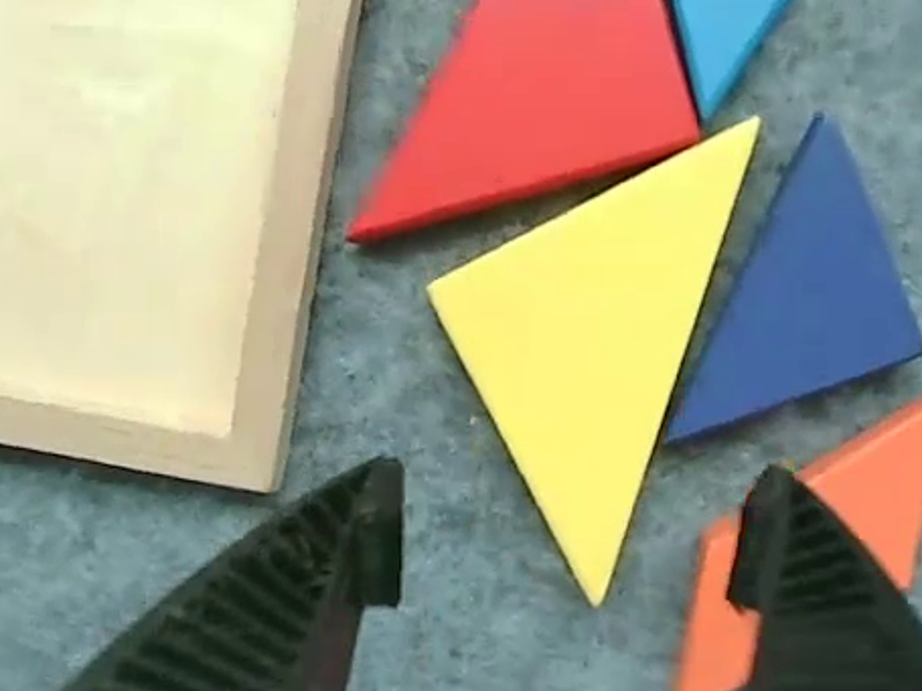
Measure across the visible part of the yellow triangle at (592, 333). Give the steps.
True span: about 4.8 cm
Edge pixels: (433, 281), (679, 362)
Span in the image = sqrt((679 - 433)^2 + (362 - 281)^2) = 259 px
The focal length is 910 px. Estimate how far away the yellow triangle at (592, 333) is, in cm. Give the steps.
Distance = focal length * true span / span in the image = 910 * 4.8 / 259 = 16.9 cm
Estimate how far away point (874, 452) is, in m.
0.161
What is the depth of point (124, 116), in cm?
18.4
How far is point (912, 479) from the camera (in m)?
0.161
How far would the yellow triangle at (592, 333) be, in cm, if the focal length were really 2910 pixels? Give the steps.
Distance = focal length * true span / span in the image = 2910 * 4.8 / 259 = 53.9 cm
